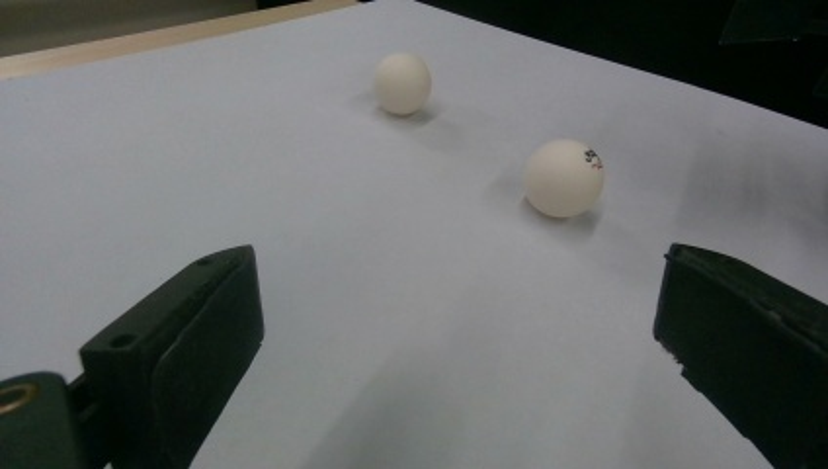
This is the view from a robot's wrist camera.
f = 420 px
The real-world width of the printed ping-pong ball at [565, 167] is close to 3.5 cm.
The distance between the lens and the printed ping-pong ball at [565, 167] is 20.0 cm.
